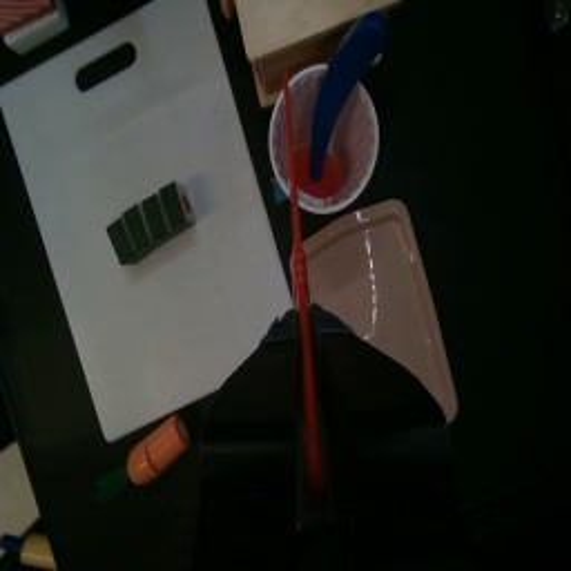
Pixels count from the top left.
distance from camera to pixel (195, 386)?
43.8 centimeters.
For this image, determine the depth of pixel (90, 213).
45.1 centimeters.
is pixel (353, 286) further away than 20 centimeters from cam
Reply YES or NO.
YES.
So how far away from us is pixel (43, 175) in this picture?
45.6 centimeters.
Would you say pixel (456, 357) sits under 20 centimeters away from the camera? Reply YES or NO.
NO.
